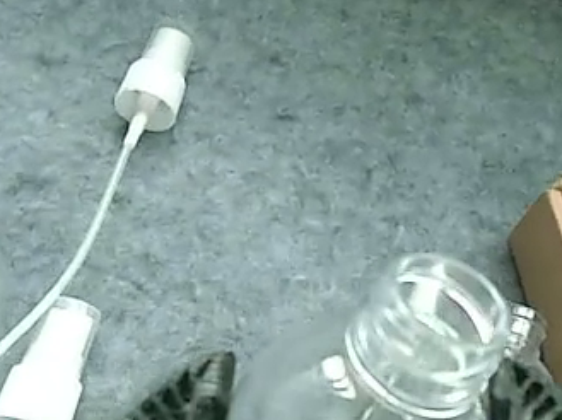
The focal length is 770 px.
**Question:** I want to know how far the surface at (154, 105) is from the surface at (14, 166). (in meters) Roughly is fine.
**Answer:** about 0.05 meters

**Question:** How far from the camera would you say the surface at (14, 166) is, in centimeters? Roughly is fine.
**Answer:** about 28 centimeters

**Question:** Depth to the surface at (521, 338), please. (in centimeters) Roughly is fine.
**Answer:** about 25 centimeters

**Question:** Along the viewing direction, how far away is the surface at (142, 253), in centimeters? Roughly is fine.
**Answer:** about 27 centimeters

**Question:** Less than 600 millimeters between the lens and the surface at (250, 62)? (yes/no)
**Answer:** yes

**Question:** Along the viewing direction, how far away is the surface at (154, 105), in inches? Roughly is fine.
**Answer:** about 11 inches

